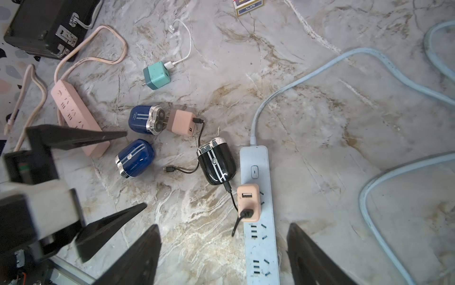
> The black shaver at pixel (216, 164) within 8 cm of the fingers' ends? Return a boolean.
false
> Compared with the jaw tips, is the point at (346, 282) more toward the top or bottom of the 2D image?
bottom
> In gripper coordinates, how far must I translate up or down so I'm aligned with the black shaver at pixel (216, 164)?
5.7 cm down
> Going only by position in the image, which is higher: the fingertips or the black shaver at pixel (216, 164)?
the black shaver at pixel (216, 164)
